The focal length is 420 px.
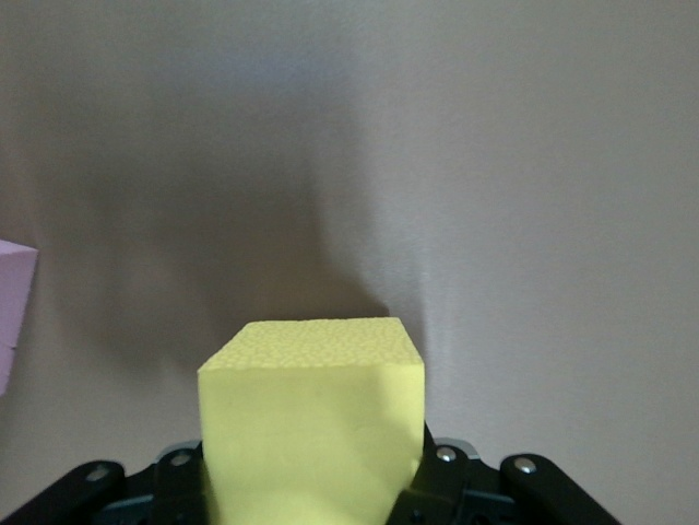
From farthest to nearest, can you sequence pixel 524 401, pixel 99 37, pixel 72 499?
pixel 524 401 → pixel 99 37 → pixel 72 499

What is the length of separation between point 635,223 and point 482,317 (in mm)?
80

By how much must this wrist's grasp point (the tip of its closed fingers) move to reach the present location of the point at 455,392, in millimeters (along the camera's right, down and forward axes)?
(56, -5, 18)

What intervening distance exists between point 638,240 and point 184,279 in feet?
0.638

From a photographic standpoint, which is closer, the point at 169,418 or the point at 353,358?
the point at 353,358

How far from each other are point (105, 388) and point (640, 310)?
0.755 ft

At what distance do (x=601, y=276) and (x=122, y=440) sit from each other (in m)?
0.213

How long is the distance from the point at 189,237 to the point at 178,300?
25 mm

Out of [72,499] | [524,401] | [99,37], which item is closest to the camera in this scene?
[72,499]

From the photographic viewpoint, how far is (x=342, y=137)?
17.0 cm

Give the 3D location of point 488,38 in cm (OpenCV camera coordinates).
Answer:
(5.6, -9.3, 17.3)

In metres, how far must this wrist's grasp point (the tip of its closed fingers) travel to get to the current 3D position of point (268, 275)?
0.060

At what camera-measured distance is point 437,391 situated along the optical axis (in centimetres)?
18.1

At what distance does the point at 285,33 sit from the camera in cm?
16.5

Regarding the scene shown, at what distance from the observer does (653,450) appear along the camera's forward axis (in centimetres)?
19.2

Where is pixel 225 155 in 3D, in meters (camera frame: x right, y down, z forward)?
(-0.050, -0.043, 0.166)

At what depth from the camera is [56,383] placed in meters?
0.166

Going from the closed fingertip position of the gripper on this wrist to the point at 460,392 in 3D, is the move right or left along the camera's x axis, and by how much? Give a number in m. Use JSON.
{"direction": "right", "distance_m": 0.058}

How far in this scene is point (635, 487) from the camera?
0.192 meters

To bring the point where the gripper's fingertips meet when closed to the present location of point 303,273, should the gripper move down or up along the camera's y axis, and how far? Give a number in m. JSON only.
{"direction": "up", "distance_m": 0.056}

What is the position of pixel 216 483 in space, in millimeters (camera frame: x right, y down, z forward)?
(-35, 57, 108)

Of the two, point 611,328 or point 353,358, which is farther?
point 611,328

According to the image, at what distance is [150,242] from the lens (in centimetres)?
16.6

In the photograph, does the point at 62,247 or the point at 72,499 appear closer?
the point at 72,499

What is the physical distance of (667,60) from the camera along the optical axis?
0.180 m

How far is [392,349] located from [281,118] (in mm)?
102

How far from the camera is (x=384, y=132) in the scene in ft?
0.562
